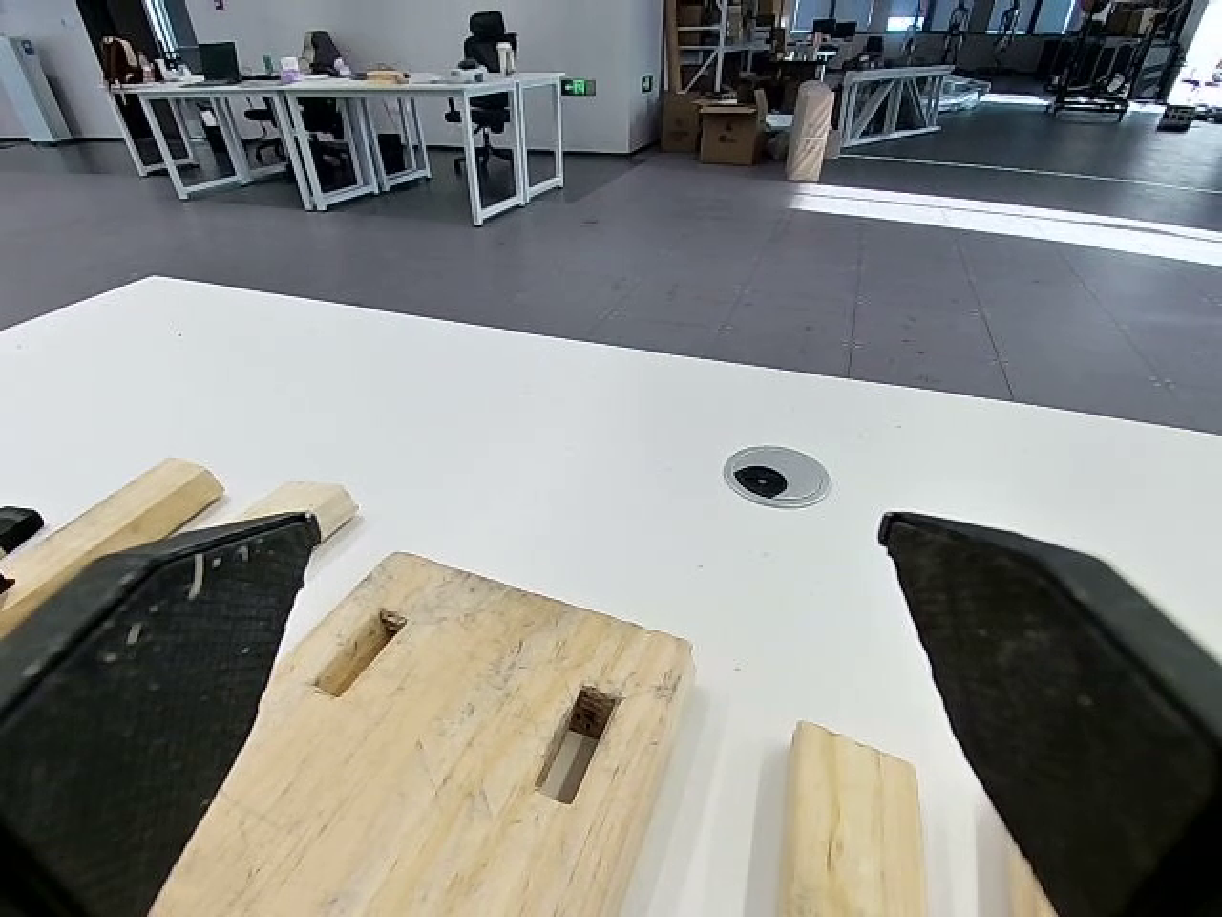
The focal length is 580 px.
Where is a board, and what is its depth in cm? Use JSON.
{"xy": [850, 854], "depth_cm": 16.0}
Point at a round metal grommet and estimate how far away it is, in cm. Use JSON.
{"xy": [774, 476], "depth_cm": 32.9}
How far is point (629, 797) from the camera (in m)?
0.17
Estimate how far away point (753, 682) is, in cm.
22.6
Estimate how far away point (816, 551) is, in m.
0.28
